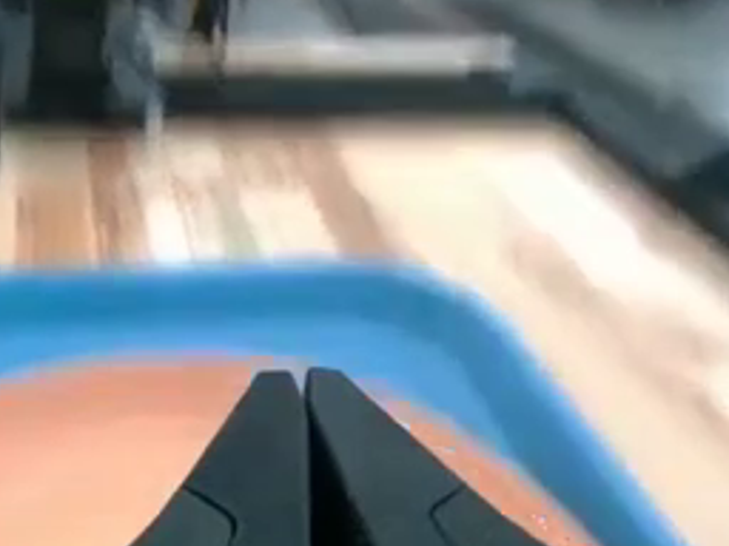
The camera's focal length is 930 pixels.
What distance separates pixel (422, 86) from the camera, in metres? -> 0.719 metres
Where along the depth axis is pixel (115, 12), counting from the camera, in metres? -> 0.606 metres
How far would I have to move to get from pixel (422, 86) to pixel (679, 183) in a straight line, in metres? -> 0.201 metres
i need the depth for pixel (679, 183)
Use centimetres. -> 61.4 centimetres
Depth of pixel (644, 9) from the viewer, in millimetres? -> 4470 millimetres
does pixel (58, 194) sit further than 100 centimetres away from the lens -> No
